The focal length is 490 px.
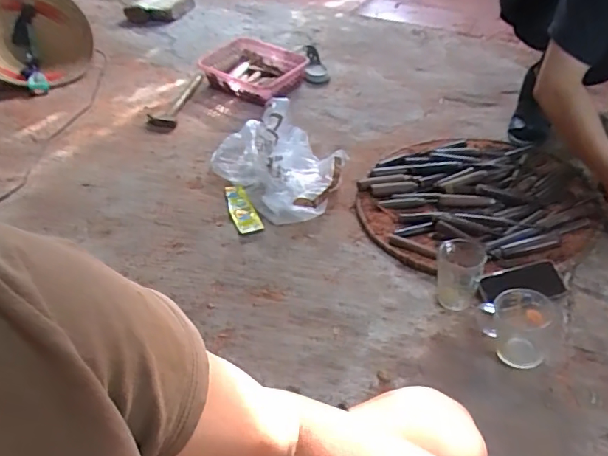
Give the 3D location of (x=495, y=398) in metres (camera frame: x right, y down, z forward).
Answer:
(0.292, 0.260, 0.753)

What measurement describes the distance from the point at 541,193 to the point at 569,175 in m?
0.086

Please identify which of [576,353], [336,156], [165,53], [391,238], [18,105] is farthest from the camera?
[165,53]

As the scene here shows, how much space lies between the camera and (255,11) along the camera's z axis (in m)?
1.607

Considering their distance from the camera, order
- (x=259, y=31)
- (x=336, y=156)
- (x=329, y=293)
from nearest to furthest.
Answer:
(x=329, y=293), (x=336, y=156), (x=259, y=31)

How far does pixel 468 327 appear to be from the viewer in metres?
0.861

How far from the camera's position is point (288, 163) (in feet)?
3.861

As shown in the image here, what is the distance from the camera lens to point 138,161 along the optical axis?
120.2 centimetres

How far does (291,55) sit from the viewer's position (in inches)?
55.34

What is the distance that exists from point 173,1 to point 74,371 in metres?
1.585

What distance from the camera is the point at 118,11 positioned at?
1593 millimetres

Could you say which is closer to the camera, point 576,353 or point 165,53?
point 576,353

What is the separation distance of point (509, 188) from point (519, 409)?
518mm

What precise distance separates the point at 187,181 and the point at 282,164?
232mm

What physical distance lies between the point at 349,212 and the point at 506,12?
590 millimetres

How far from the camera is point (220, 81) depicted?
1332 mm

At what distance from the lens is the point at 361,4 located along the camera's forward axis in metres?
1.756

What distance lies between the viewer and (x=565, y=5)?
92.7 centimetres

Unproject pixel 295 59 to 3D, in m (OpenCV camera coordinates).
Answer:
(-0.025, -0.482, 1.409)

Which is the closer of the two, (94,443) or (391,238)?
(94,443)

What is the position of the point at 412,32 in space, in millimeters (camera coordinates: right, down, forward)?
(392, -707, 1783)

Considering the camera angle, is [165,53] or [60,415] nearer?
[60,415]

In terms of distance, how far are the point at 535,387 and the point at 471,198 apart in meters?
0.448
